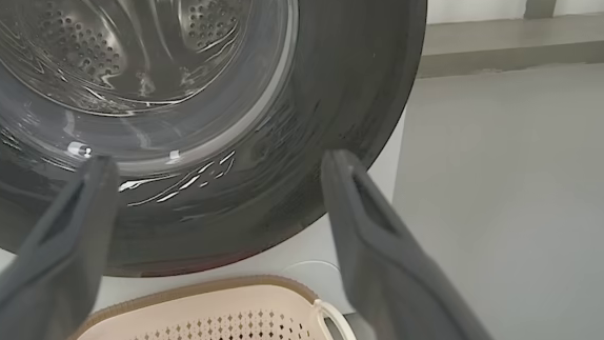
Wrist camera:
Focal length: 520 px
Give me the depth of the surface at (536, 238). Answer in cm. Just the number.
96.7
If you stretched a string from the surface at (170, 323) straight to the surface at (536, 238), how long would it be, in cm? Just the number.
66.4
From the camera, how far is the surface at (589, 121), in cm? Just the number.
135.5
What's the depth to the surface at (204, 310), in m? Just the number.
0.633
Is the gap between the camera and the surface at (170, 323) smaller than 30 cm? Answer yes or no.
no
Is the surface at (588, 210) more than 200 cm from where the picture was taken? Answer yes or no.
no
